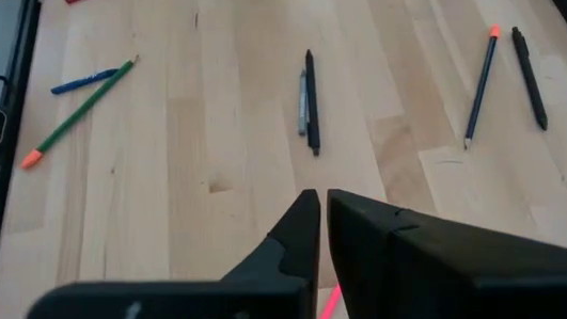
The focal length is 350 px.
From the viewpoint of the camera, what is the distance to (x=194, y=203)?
383 millimetres

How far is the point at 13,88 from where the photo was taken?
0.455 metres

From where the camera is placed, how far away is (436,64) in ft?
1.388

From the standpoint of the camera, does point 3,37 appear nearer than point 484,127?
No

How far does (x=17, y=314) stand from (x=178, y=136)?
24.0cm

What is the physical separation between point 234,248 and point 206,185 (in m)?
0.077

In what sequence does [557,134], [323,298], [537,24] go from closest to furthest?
[323,298], [557,134], [537,24]

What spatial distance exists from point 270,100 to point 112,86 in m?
0.208

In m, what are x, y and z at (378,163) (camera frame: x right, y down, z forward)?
(0.106, 0.004, 0.383)

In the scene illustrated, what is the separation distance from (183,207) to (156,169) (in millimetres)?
58

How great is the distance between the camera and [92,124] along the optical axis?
43.1 centimetres

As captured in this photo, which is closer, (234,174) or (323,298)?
(323,298)

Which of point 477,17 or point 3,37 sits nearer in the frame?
point 477,17

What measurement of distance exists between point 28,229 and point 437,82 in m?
0.501

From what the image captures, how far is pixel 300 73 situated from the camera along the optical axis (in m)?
0.433

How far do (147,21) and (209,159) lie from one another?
237mm

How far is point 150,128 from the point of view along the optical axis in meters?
0.421

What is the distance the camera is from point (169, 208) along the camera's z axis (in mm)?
384

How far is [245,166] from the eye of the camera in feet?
1.293

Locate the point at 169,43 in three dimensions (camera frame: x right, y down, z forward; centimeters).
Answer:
(-15.5, -15.9, 46.6)

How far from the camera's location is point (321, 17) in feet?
1.517

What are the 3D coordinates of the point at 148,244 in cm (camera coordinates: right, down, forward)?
(-14.2, 9.0, 37.1)

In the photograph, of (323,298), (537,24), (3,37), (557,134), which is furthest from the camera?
(3,37)
